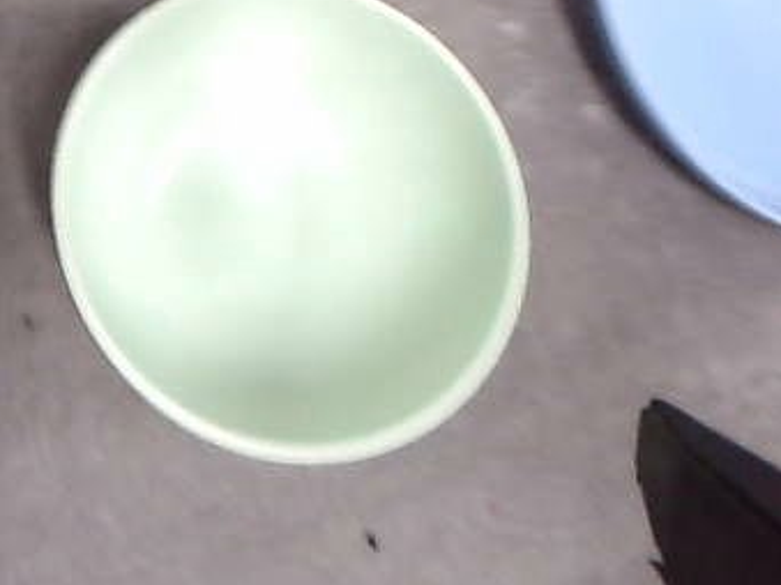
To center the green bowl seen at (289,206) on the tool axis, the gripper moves 1 cm to the left and 5 cm down.
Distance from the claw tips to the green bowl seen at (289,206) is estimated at 22 cm.
